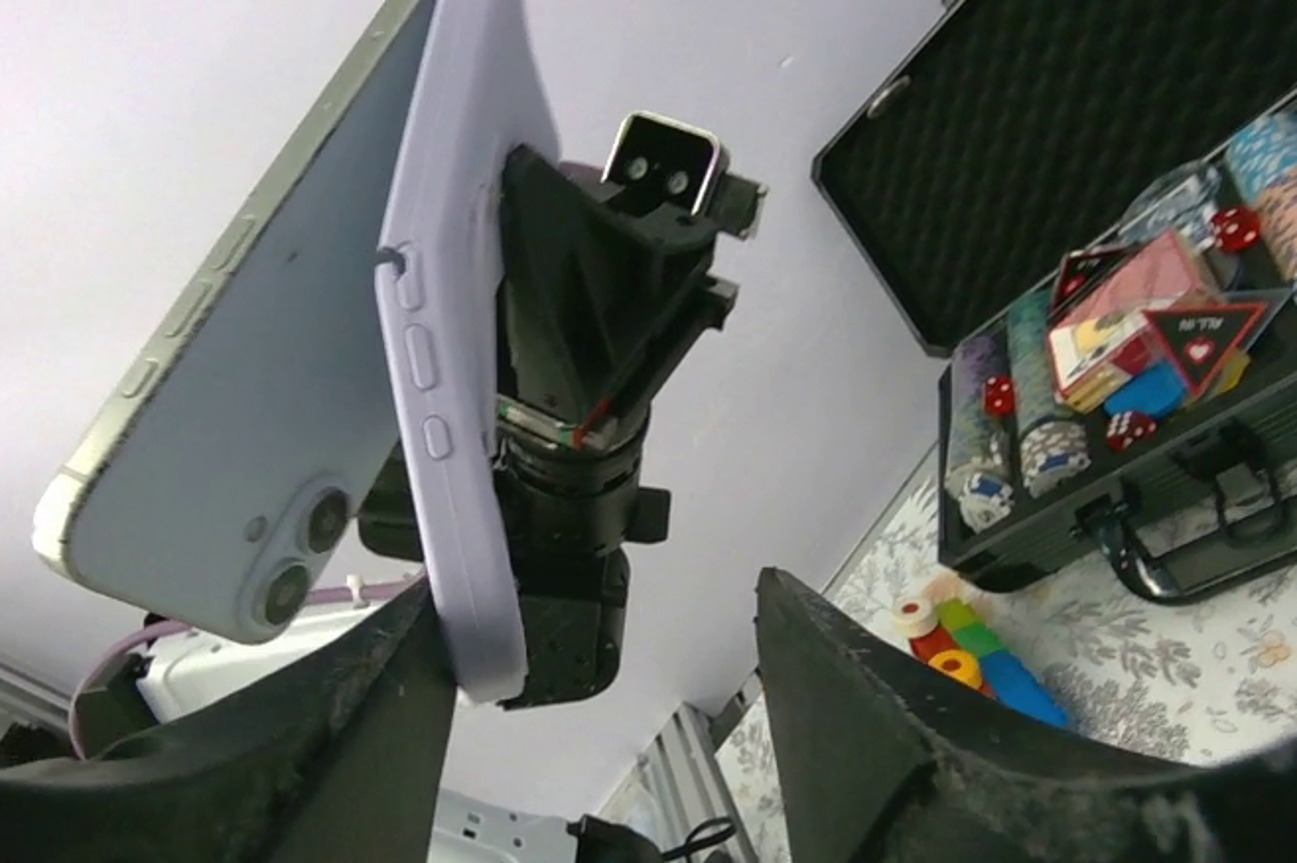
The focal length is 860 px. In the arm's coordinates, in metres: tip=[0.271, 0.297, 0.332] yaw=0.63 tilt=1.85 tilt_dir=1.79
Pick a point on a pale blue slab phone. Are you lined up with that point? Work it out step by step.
Pale blue slab phone: at (233, 377)
Where the gripper would land, going straight down: (608, 587)
Gap right in the image ≈ -0.005 m
Gap up in the image ≈ 0.003 m
Image right, in the arm's axes = (cos(yaw), sin(yaw)) = (cos(0.63), sin(0.63)) = (0.808, 0.589)
Image up, in the arm's axes = (-sin(yaw), cos(yaw)) = (-0.589, 0.808)
Move = gap right × image right + gap up × image up = -0.005 × (0.808, 0.589) + 0.003 × (-0.589, 0.808) = (-0.006, -0.001) m
Target = tip + move = (0.271, 0.297) + (-0.006, -0.001) = (0.265, 0.296) m
Length of the move = √((-0.006)² + (-0.001)²) = 0.006 m
Lined up (within 0.02 m)? 0.006 < 0.02, so yes
